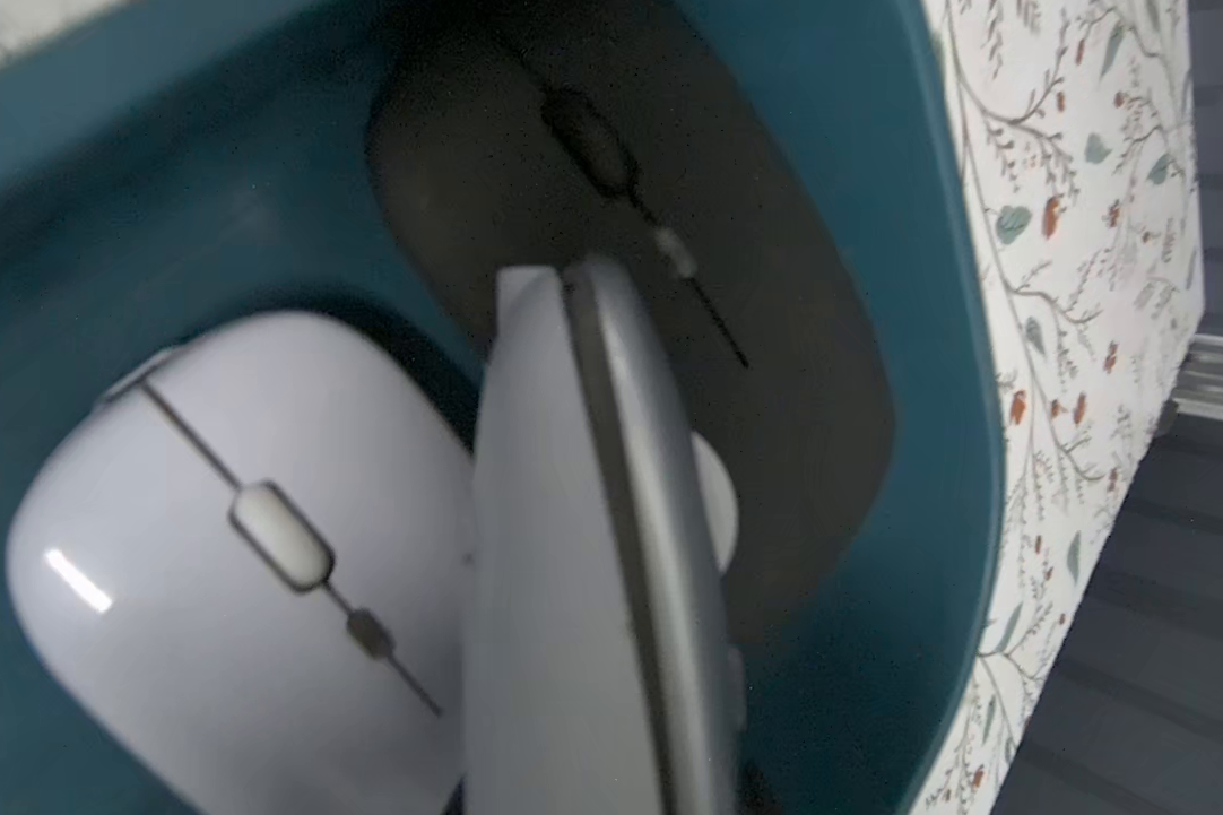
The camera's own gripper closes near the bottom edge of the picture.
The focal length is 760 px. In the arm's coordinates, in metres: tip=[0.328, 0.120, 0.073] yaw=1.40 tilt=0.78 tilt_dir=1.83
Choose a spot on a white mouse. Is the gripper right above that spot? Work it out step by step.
White mouse: pixel (243, 525)
Where the gripper would land: (401, 613)
Error right in the picture ≈ -0.032 m
Error up in the picture ≈ 0.031 m
Picture right, in the arm's axes = (cos(yaw), sin(yaw)) = (cos(1.40), sin(1.40)) = (0.170, 0.985)
Picture up, in the arm's axes = (-sin(yaw), cos(yaw)) = (-0.985, 0.170)
Move = error right * picture right + error up * picture up = -0.032 * (0.170, 0.985) + 0.031 * (-0.985, 0.170) = (-0.036, -0.026) m
New position = tip + move = (0.328, 0.120) + (-0.036, -0.026) = (0.292, 0.094) m
Distance to move = sqrt((-0.036)^2 + (-0.026)^2) = 0.044 m
Lined up (within 0.02 m)? 0.044 >= 0.02, so no
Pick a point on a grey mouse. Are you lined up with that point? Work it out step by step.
Grey mouse: pixel (567, 133)
Where the gripper would land: (401, 613)
Error right in the picture ≈ 0.004 m
Error up in the picture ≈ 0.077 m
Picture right, in the arm's axes = (cos(yaw), sin(yaw)) = (cos(1.40), sin(1.40)) = (0.170, 0.985)
Picture up, in the arm's axes = (-sin(yaw), cos(yaw)) = (-0.985, 0.170)
Move = error right * picture right + error up * picture up = 0.004 * (0.170, 0.985) + 0.077 * (-0.985, 0.170) = (-0.075, 0.017) m
New position = tip + move = (0.328, 0.120) + (-0.075, 0.017) = (0.253, 0.137) m
Distance to move = sqrt((-0.075)^2 + 0.017^2) = 0.077 m
Lined up (within 0.02 m)? 0.077 >= 0.02, so no
